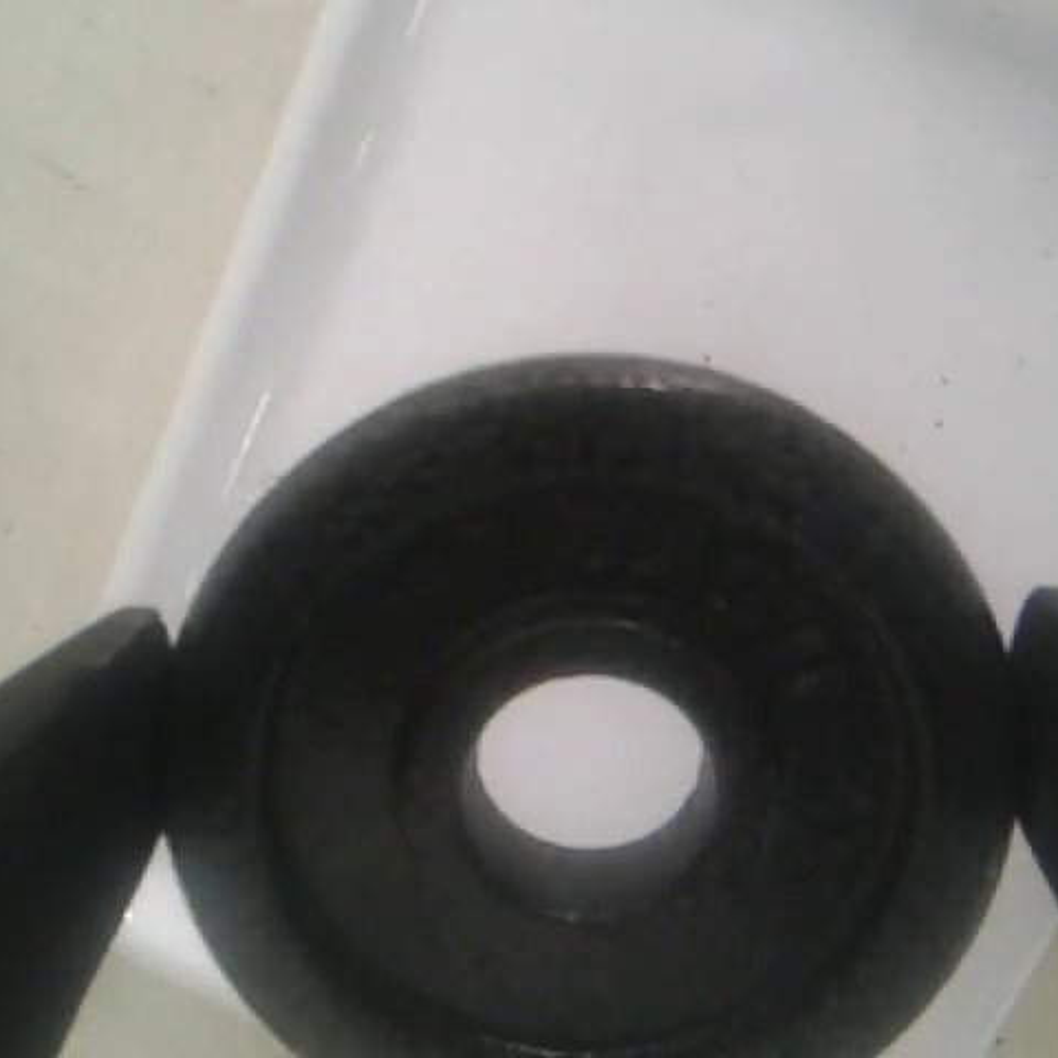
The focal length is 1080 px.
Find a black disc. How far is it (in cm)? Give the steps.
Pixel: (651, 523)
Edge pixels: (179, 707), (1010, 707)
Apparent size = 1010 - 179 = 831 px
Real size: about 8.0 cm
Depth = focal length * real size / apparent size = 1080 * 8.0 / 831 = 10.4 cm
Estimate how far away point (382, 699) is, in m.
0.104
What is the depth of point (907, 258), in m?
0.215
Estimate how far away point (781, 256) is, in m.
0.218
